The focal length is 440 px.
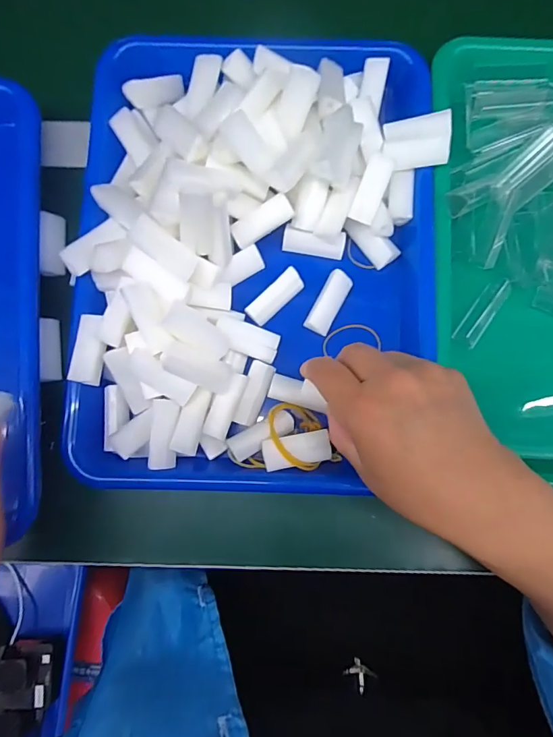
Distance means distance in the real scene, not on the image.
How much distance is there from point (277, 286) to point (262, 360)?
55mm

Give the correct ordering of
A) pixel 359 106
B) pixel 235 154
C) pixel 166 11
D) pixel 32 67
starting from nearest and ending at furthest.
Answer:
pixel 235 154 → pixel 359 106 → pixel 32 67 → pixel 166 11

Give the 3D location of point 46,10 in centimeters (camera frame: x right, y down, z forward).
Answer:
(-26.8, -41.6, 52.1)

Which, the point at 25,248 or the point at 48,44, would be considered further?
the point at 48,44

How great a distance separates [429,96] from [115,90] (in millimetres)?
231

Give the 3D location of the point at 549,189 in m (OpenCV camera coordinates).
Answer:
(0.201, -0.131, 0.324)

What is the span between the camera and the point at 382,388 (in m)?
0.225

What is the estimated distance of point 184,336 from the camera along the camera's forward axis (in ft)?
0.955

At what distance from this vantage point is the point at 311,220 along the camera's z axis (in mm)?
315

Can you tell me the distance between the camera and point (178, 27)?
921mm

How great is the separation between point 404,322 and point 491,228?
0.309 feet

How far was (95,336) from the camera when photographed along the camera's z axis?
0.293 metres

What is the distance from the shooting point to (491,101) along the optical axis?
1.113 ft

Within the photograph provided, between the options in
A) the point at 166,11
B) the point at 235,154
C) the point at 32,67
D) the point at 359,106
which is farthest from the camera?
the point at 166,11

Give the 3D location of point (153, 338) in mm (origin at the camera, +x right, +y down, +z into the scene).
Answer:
(-78, -19, 280)

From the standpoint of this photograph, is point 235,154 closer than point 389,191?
Yes

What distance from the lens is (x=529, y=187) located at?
0.323 m

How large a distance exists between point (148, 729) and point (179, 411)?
0.546ft

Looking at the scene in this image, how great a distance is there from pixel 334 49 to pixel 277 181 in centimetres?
12.0

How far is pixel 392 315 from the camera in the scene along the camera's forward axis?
1.082 feet

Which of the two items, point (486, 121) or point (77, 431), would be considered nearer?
point (77, 431)

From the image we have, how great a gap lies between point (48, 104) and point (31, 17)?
8.7 centimetres

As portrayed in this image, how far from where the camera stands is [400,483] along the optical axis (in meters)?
0.221
